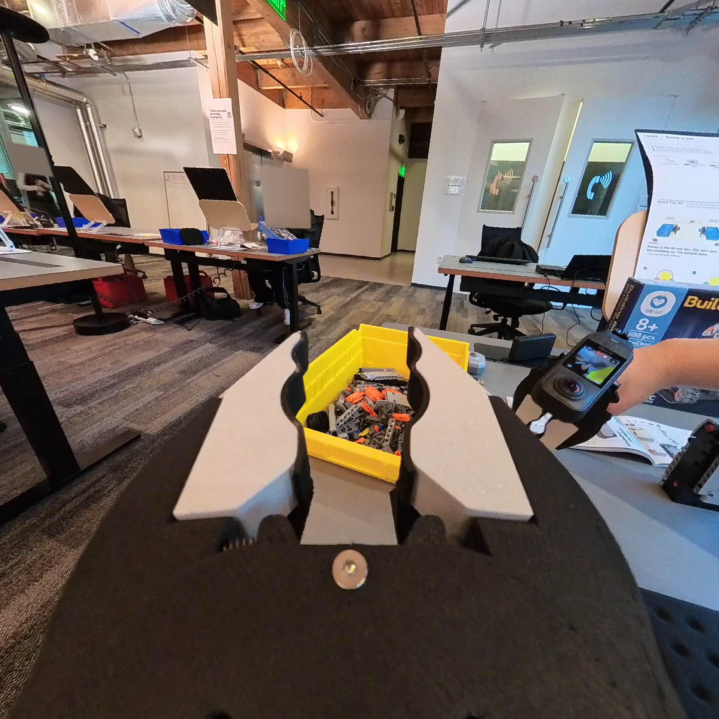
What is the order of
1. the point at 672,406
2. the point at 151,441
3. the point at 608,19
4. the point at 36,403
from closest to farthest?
the point at 672,406
the point at 36,403
the point at 151,441
the point at 608,19

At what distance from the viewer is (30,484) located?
1157 mm

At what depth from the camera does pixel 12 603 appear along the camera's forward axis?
82.0 cm

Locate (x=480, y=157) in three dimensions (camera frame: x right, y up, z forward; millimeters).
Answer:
(1574, 2637, 3930)

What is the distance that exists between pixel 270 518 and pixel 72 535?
1426 mm

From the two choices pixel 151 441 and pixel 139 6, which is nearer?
pixel 151 441

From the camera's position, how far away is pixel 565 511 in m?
0.062

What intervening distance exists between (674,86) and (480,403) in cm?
543.0

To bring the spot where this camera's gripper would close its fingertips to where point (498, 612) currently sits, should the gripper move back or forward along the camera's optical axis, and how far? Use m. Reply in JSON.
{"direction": "back", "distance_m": 0.108}

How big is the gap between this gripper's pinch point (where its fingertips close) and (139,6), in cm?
489.5

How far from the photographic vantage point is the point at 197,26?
3.896m

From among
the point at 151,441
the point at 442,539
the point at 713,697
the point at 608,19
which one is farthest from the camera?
the point at 608,19

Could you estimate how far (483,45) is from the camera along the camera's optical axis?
340.4cm

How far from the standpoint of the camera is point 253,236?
2594mm

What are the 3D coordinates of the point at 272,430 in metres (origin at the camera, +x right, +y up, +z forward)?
(-0.024, -0.019, 0.082)

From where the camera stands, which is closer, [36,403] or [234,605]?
[234,605]

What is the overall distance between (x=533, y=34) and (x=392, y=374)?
4.641m

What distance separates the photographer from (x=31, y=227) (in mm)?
2857

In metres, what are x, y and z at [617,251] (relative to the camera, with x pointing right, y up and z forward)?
(0.518, 0.218, 0.606)

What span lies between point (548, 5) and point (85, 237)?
5.038 m

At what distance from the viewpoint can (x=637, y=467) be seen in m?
0.429

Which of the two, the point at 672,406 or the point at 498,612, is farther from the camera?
the point at 672,406

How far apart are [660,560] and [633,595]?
402 mm

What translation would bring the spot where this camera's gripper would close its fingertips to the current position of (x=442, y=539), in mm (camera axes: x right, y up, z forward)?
(16, -49, -95)

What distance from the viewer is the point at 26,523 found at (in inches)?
40.30

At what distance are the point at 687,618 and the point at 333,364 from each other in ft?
1.474

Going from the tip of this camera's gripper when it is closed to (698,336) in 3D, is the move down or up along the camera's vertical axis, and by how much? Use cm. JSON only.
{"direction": "up", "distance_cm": 2.6}
